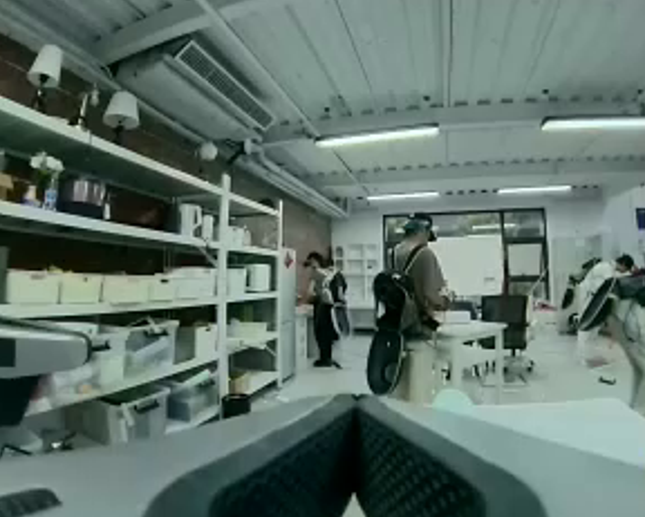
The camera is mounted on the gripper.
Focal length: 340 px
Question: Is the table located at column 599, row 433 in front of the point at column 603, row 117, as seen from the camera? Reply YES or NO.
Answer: YES

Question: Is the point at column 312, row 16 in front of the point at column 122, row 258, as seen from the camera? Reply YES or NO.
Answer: YES

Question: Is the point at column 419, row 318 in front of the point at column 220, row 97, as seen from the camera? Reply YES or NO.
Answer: YES

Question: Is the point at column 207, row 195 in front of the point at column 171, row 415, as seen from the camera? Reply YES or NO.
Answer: NO

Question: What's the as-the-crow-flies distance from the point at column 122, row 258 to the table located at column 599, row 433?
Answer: about 2.95 metres

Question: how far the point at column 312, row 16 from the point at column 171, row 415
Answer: about 2.89 metres

